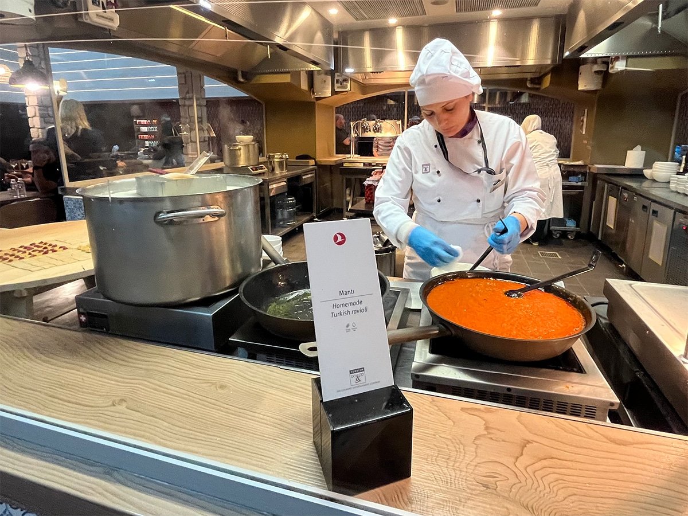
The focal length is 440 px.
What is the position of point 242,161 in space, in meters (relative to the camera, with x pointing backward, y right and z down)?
(-5.61, -1.29, -1.23)

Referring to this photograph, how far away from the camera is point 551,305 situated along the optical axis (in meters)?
1.01

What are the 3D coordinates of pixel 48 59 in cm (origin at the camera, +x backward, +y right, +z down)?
(-347, -233, -156)

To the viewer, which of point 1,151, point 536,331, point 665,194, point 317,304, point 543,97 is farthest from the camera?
point 543,97

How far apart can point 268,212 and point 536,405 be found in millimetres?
4618

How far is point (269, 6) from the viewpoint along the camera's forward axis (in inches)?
104

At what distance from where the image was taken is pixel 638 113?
5.95 m

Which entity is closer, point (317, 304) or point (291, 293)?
point (317, 304)

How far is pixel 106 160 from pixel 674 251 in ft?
16.8

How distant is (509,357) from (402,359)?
0.80ft

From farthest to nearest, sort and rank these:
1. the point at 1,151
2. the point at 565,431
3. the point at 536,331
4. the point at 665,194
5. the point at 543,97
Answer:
the point at 543,97, the point at 665,194, the point at 1,151, the point at 536,331, the point at 565,431

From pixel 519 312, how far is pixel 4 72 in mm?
3677

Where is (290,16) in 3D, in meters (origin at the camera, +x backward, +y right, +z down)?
(-2.91, -0.35, -1.60)

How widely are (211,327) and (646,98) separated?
6897 mm

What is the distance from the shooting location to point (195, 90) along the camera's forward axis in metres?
5.47

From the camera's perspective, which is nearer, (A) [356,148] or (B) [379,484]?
(B) [379,484]

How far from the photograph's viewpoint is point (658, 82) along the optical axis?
5.55 meters

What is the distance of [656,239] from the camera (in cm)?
413

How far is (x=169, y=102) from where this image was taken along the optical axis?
496 cm

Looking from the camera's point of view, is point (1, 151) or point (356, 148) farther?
point (356, 148)

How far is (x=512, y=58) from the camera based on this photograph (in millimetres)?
5453

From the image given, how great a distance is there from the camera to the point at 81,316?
3.64 ft

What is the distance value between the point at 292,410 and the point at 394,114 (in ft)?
25.5
